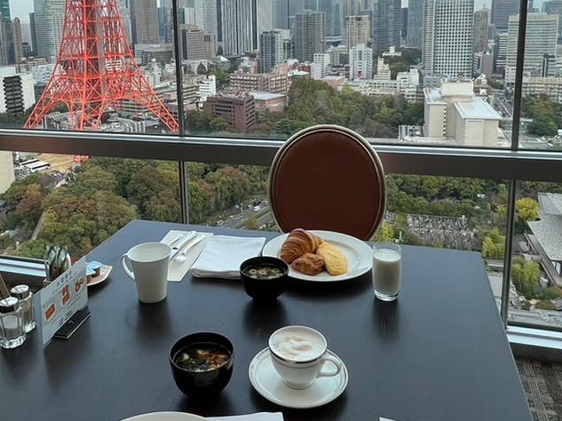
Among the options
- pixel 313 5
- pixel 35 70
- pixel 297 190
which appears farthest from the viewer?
pixel 35 70

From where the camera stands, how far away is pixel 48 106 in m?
2.87

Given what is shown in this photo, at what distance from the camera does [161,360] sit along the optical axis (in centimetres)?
114

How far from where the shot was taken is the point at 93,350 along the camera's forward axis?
3.83ft

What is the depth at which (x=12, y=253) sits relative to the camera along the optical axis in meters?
3.28

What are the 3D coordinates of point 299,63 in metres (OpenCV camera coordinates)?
(0.08, -0.72, 2.51)

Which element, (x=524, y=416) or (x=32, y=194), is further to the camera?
(x=32, y=194)

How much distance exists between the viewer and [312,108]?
8.29 feet

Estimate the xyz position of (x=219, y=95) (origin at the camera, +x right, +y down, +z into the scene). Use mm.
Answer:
(-311, -582, 2592)

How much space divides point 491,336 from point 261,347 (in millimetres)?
490

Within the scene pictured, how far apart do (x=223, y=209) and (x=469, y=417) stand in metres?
1.77

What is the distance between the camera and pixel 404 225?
99.6 inches

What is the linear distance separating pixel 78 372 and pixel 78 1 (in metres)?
2.22

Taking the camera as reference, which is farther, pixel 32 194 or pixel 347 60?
pixel 32 194

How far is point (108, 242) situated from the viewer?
5.38 ft

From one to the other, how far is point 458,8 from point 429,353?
1.65 m

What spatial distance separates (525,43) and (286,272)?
5.04ft

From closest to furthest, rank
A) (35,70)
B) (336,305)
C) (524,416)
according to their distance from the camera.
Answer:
(524,416) < (336,305) < (35,70)

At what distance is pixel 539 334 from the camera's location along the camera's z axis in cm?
266

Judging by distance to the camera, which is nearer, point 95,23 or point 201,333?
point 201,333

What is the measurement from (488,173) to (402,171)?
345 millimetres

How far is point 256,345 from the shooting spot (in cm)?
119

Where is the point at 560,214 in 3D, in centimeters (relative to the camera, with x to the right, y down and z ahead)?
(116, -1, 240)
